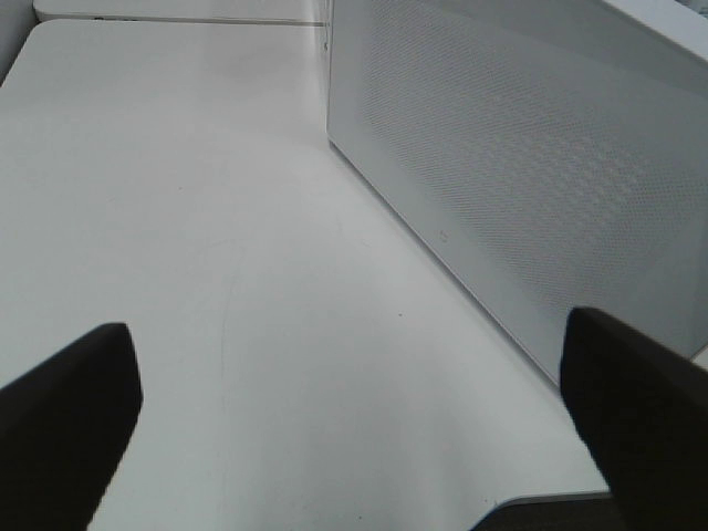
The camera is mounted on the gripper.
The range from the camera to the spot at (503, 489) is 13.5 inches.
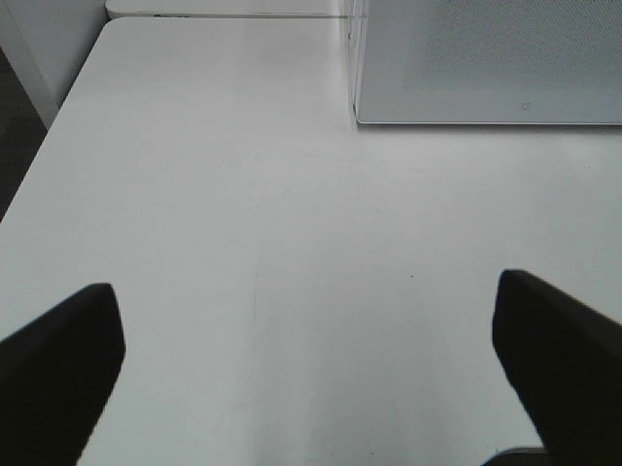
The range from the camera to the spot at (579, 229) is 17.5 inches.
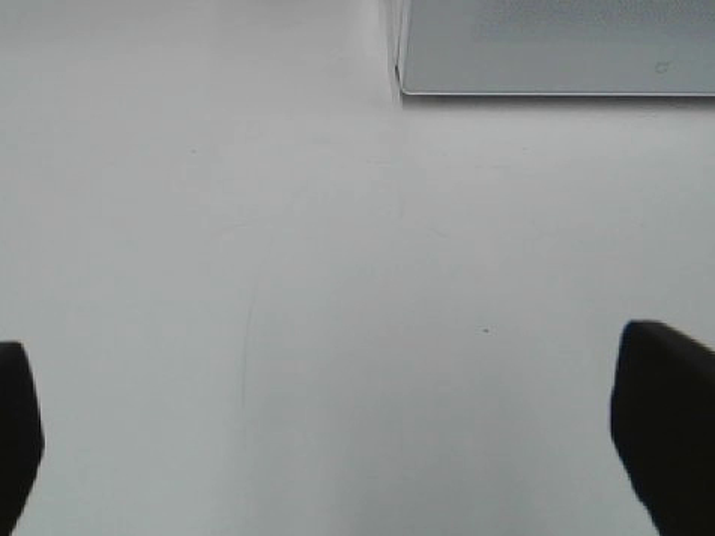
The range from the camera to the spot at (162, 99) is 21.5 inches.
